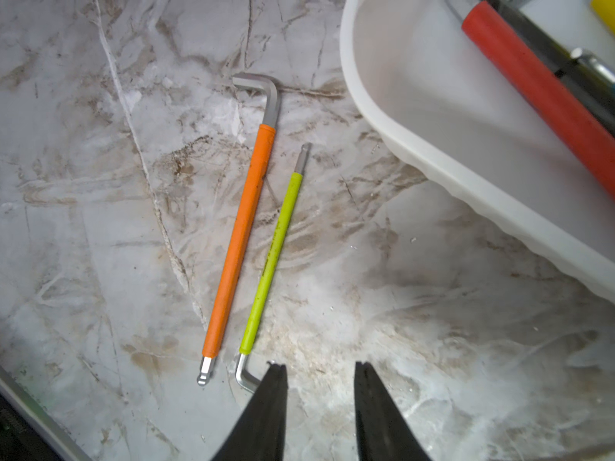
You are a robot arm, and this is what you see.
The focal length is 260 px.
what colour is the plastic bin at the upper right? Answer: The bin is white.
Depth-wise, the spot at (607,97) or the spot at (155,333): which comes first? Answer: the spot at (607,97)
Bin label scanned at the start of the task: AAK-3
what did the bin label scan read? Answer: The bin label read AAK-3.
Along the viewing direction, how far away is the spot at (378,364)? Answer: 158 millimetres or so.
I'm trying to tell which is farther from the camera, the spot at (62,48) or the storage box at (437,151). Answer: I'd go with the spot at (62,48).
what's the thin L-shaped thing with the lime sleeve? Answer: It's a hex key.
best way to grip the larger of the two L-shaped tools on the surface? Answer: Pinch across the middle of its long shaft.
